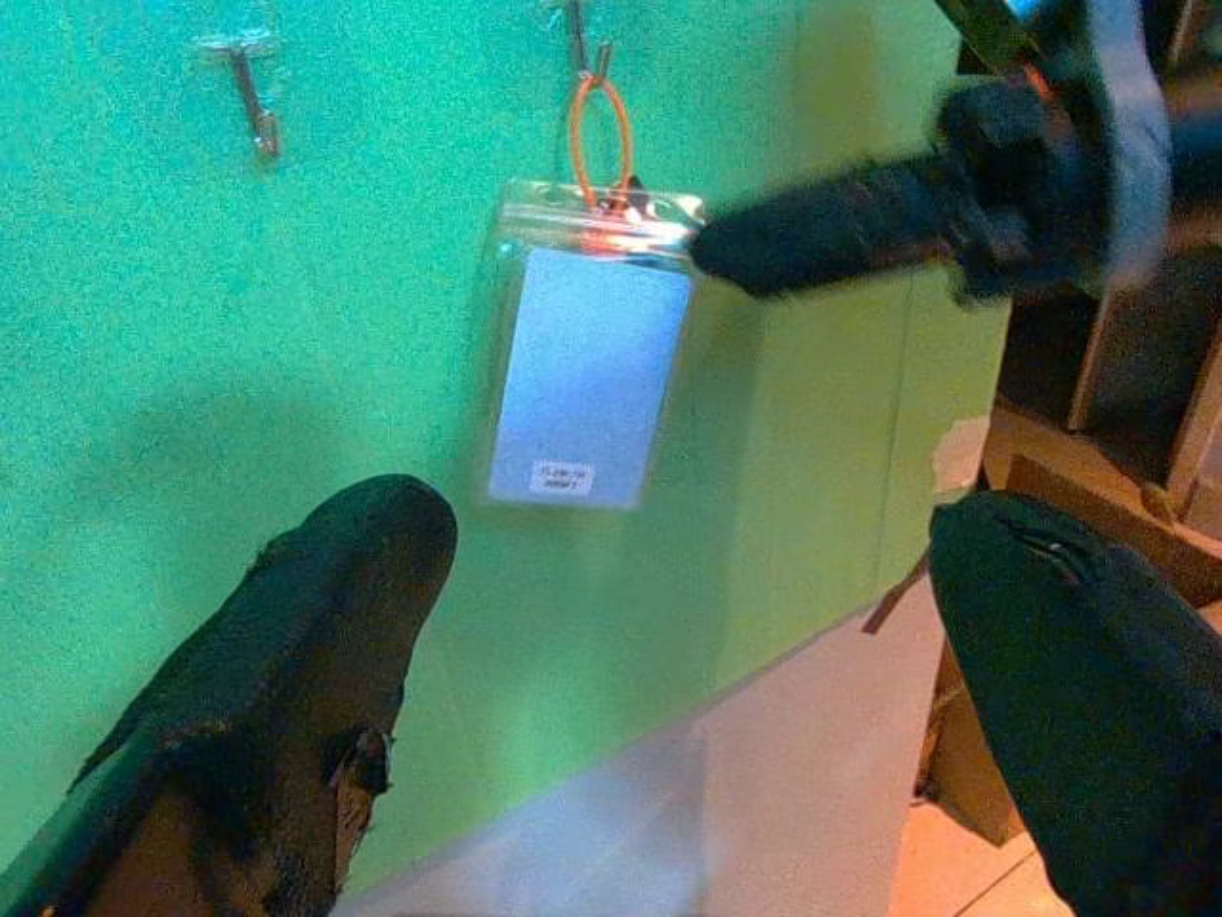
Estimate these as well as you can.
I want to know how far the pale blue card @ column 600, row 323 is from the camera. Around 0.239 meters.
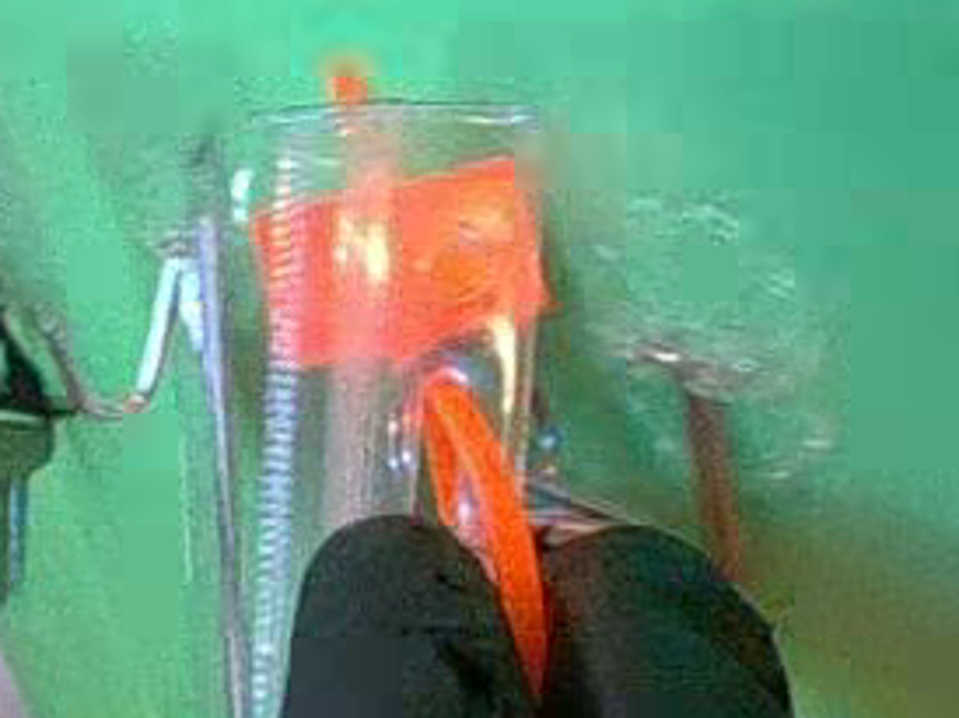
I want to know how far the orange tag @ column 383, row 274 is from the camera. Around 0.117 meters.
